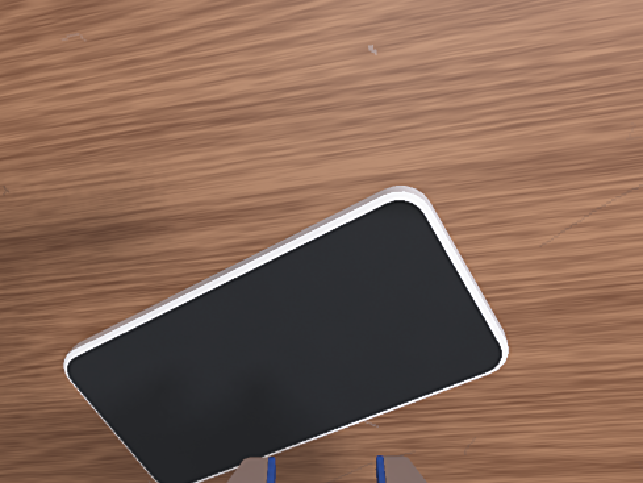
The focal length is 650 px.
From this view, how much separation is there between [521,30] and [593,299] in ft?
0.289

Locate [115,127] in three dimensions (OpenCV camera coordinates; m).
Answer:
(-0.065, -0.036, 0.205)

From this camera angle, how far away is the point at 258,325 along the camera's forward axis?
0.220 metres

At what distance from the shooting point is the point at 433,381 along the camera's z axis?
221 millimetres

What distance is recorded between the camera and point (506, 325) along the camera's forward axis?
0.712 feet

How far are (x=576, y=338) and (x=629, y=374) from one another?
0.022m

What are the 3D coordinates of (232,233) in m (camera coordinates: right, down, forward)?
(-0.030, -0.003, 0.216)

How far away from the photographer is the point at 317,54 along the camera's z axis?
0.186 meters

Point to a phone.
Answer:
(293, 342)

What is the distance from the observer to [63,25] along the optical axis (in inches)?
7.58

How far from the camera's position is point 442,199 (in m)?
0.201

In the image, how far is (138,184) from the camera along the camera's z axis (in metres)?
0.213

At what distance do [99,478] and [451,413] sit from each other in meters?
0.150

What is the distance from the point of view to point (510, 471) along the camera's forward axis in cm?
24.4
